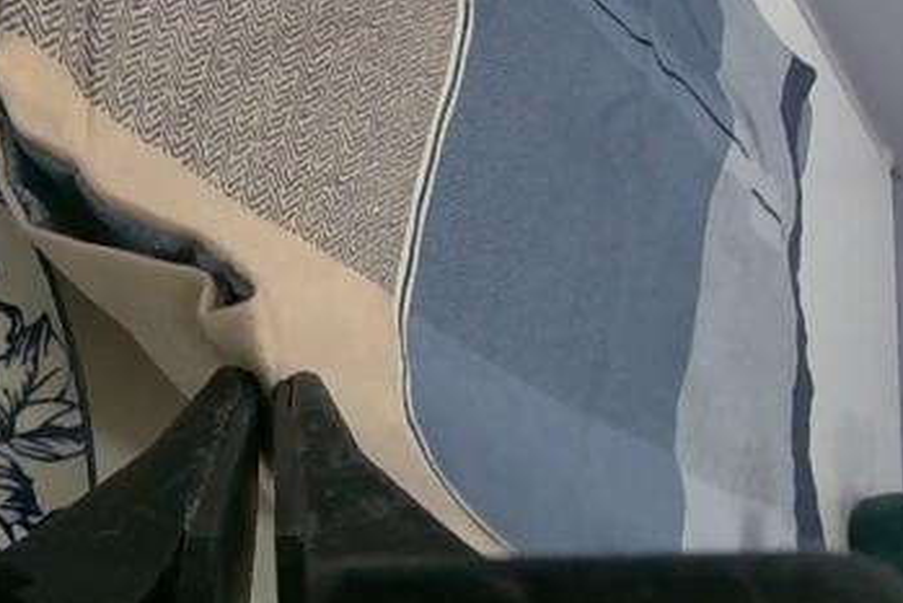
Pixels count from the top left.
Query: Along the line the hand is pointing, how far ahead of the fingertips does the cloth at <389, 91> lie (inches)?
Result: 5.8 inches
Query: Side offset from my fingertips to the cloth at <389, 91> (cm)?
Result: right: 3.0 centimeters
